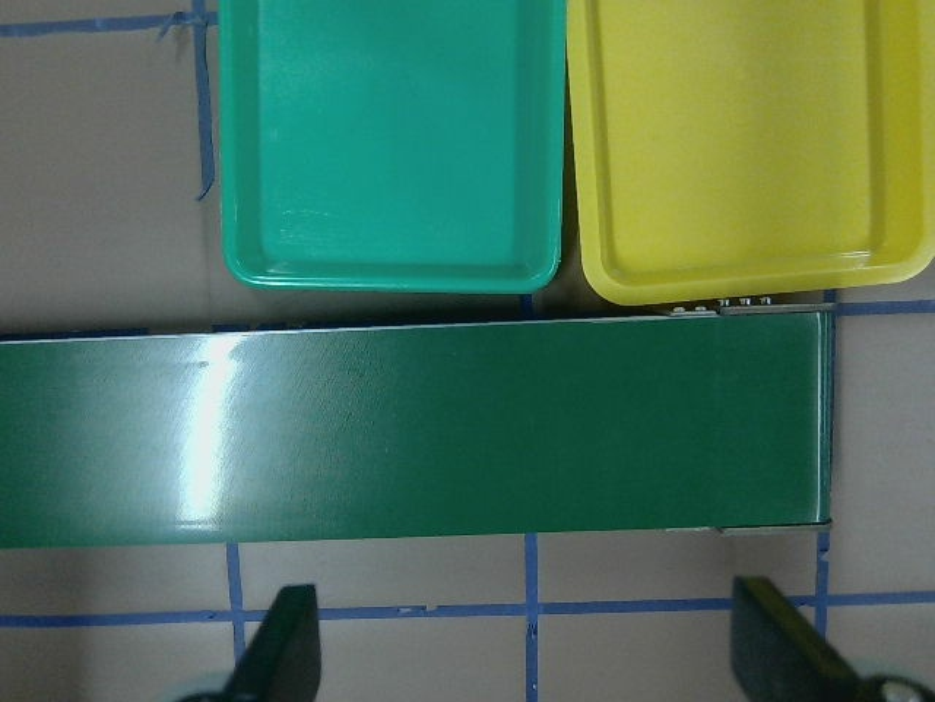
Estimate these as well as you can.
TCP to the long dark-green conveyor belt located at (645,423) along tool axis: 311 millimeters.
the long dark-green conveyor belt side relative to gripper (left/right): Right.
